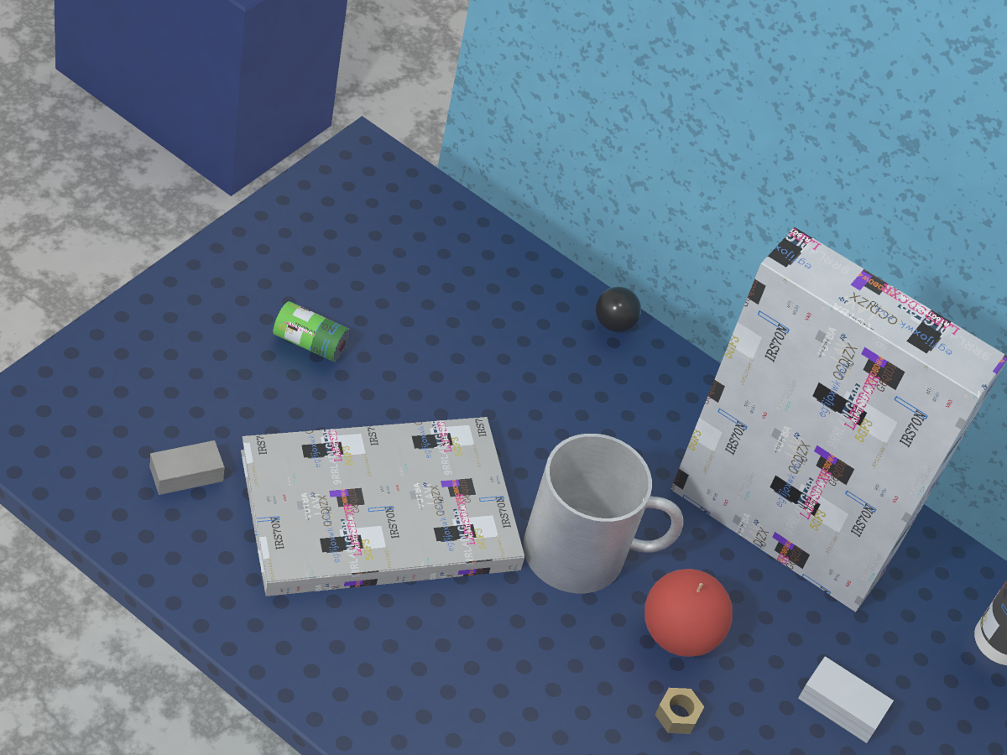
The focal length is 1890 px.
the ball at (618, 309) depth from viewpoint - 1.75 m
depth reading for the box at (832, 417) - 1.50 m
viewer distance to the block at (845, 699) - 1.54 m
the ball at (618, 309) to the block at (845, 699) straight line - 0.43 m
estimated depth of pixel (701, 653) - 1.55 m
